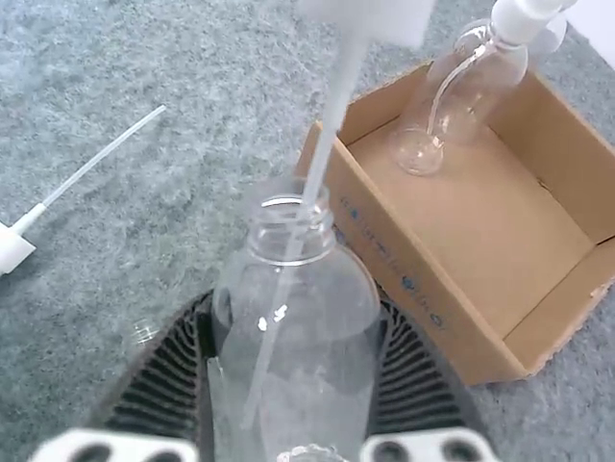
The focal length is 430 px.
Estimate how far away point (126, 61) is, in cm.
27.5
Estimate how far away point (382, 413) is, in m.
0.09
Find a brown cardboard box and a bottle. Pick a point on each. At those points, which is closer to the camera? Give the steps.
Brown cardboard box: pixel (494, 247), depth: about 28.2 cm
Bottle: pixel (312, 409), depth: about 11.8 cm
Comparison: 11.8 < 28.2
Closer: bottle
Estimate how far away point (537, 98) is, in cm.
28.9
